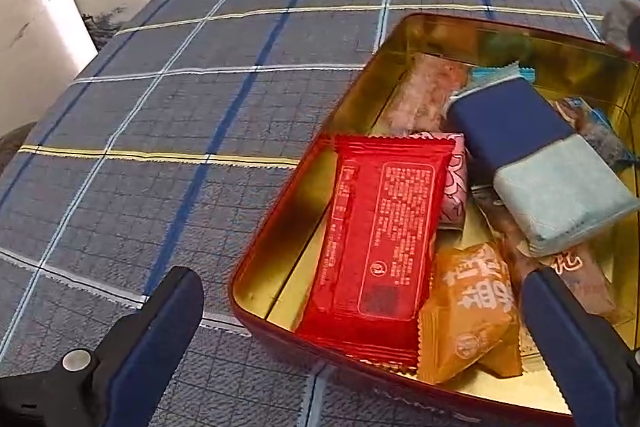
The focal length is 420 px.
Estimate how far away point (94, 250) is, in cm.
23.0
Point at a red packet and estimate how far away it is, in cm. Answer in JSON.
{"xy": [371, 283], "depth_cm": 18.0}
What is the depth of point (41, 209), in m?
0.260
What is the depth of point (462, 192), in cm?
20.7
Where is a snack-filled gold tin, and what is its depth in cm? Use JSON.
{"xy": [639, 252], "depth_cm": 18.6}
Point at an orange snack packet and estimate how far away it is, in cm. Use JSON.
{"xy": [469, 311], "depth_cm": 14.6}
